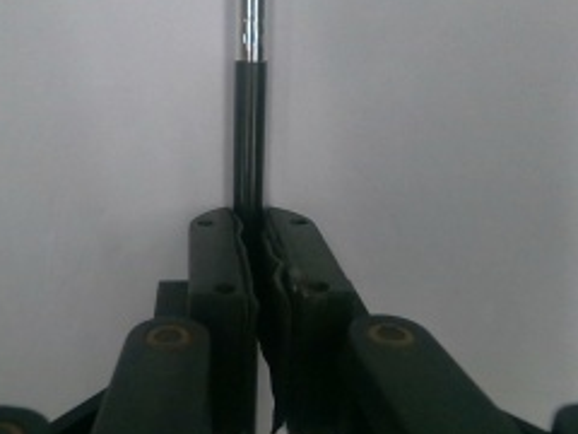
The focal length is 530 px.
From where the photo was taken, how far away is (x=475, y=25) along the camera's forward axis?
0.419ft

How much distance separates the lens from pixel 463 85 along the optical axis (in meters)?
0.131

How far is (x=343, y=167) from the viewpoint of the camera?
131 mm

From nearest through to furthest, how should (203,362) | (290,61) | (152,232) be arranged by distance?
(203,362), (290,61), (152,232)

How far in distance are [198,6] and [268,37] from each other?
0.024 m

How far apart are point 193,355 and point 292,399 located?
0.068 ft

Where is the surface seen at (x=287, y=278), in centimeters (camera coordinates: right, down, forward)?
(0.0, 0.9, 8.2)

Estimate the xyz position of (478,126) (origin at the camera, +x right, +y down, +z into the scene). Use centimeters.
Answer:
(4.4, -2.2, 13.4)

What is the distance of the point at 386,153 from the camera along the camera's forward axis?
13.2 centimetres

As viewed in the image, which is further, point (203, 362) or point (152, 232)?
point (152, 232)

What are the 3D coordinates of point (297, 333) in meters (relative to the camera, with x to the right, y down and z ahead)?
(0.001, 0.017, 0.077)

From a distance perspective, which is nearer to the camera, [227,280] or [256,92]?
[227,280]

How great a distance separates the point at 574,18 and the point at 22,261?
0.468 ft

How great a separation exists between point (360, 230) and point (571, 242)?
0.055 metres

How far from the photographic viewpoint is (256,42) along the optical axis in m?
0.105

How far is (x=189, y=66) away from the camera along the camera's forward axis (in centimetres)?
11.9

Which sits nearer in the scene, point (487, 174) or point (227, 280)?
point (227, 280)

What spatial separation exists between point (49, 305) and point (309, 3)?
0.094 metres

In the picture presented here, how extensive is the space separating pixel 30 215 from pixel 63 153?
1.8 cm

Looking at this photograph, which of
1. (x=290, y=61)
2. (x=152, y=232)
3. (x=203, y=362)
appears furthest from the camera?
(x=152, y=232)

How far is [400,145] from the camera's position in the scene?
132mm

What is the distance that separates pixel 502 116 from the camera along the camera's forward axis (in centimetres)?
13.4

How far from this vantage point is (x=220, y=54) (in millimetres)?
116
